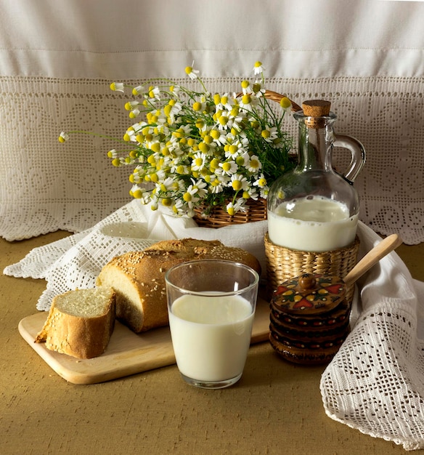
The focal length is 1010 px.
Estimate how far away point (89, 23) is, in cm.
121.1
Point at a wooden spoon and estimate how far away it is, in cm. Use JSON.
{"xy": [372, 257], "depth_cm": 90.6}
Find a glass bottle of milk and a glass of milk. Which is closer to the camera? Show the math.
Glass bottle of milk: at (316, 188), depth ≈ 93.0 cm
Glass of milk: at (211, 319), depth ≈ 82.7 cm
Comparison: 82.7 < 93.0
Closer: glass of milk
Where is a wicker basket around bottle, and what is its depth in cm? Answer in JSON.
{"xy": [308, 264], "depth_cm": 93.6}
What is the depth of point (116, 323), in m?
0.940
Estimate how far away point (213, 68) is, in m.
1.232
